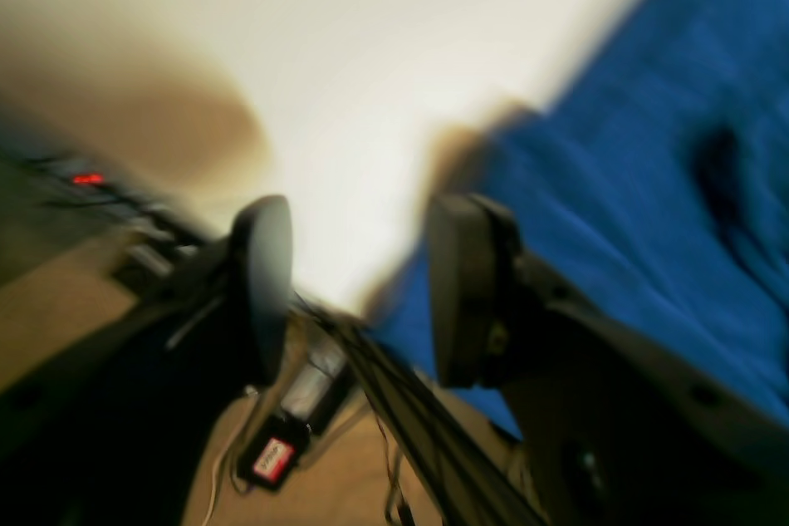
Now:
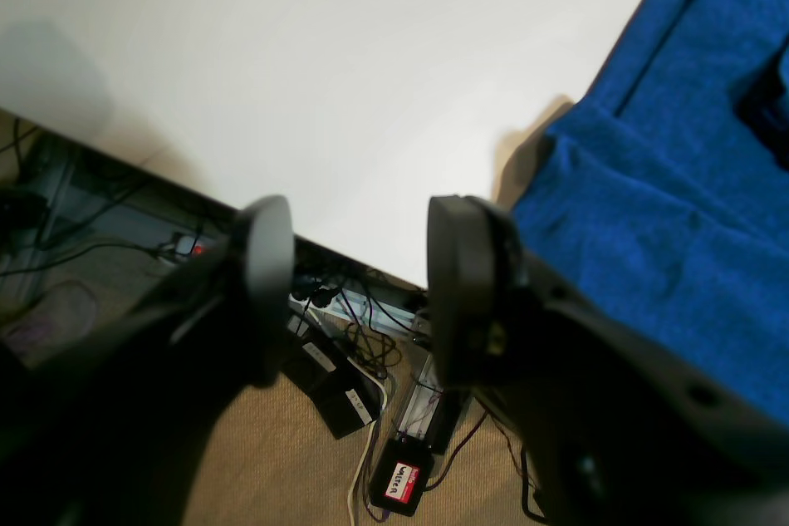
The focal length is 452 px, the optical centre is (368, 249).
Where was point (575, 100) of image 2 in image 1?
[532, 107]
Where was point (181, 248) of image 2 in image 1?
[64, 170]
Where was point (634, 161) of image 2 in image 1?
[580, 197]
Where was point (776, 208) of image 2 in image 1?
[704, 279]
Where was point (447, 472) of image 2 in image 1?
[321, 455]
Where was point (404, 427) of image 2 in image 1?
[286, 404]
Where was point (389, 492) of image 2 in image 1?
[257, 466]
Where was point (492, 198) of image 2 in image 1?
[410, 203]
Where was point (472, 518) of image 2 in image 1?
[337, 500]
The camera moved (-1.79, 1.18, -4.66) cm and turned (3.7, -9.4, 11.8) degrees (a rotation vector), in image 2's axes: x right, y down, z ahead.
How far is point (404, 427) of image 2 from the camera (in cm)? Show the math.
Same point in image 1: (286, 404)
Lens distortion: small
Without the rotation = (286, 404) rotated by (-3.7, 9.4, -11.8) degrees = (396, 442)
Parallax in y = 442 - 427 = 15 px
Pixels from centre = 442 - 249 = 193 px
Depth = (focal length * move down - pixels from centre * move ahead) / parallax = (452 * 1.18 - 193 * (-4.66)) / 15 = (533.36 - (-899.38)) / 15 = 1432.74 / 15 = 95.5 cm
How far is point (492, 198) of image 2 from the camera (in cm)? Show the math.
Same point in image 1: (410, 203)
Lens distortion: small
Without the rotation = (410, 203) rotated by (-3.7, 9.4, -11.8) degrees = (478, 216)
Parallax in y = 216 - 198 = 18 px
Pixels from centre = 216 - 249 = -33 px
Depth = (focal length * move down - pixels from centre * move ahead) / parallax = (452 * 1.18 - (-33) * (-4.66)) / 18 = (533.36 - 153.78) / 18 = 379.58 / 18 = 21.1 cm
